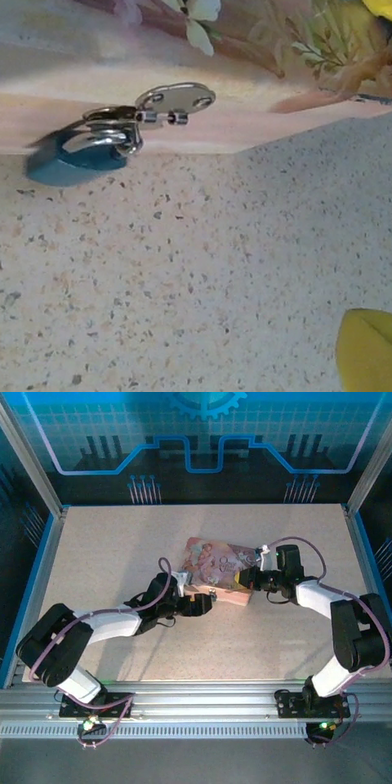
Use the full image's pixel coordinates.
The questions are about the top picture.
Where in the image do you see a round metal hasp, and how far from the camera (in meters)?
(173, 99), 0.111 meters

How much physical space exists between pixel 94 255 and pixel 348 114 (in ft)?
0.351

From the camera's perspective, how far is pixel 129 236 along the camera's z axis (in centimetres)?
19.0

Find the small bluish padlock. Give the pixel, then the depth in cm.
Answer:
(69, 160), 13.2 cm

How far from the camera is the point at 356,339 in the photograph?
0.303 ft

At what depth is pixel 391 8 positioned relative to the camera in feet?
0.515

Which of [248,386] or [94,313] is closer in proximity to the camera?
[94,313]

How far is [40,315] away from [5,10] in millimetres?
112

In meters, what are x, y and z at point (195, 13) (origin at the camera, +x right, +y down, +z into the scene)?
(0.000, -0.043, 0.109)

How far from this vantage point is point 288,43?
13.5 centimetres

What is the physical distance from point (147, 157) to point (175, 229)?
33 mm

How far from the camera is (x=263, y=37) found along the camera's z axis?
0.417ft

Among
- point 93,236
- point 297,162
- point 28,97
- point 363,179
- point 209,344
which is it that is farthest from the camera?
point 363,179

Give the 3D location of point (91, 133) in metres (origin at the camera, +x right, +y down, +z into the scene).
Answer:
(-0.028, -0.017, 0.125)

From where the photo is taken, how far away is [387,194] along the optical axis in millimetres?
356

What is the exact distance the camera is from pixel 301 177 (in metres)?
0.284

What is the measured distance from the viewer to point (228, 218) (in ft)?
0.765

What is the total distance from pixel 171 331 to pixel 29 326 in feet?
0.204
